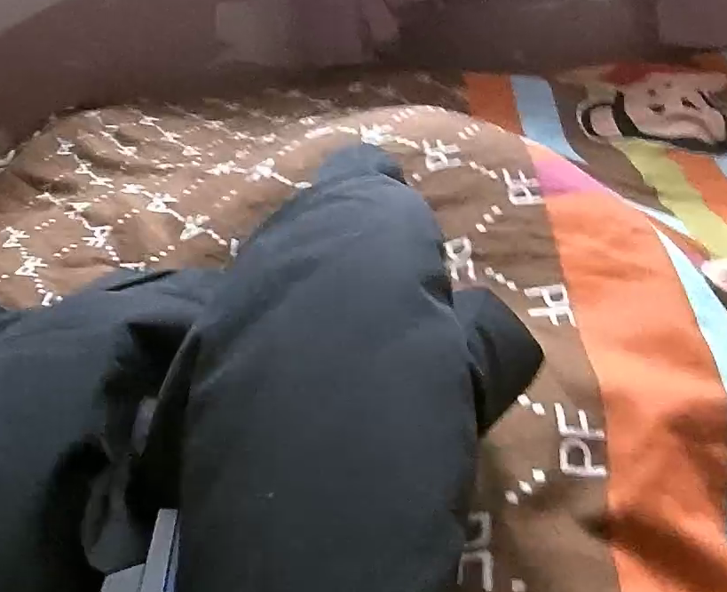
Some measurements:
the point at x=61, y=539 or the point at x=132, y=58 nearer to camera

the point at x=61, y=539

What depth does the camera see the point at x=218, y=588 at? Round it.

about 8 cm

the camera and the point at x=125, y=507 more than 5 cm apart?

yes

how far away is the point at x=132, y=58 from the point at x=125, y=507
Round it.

about 111 cm

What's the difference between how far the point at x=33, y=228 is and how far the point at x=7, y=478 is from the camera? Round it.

about 38 cm

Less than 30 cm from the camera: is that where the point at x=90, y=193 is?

no

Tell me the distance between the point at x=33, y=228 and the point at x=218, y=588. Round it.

about 53 cm

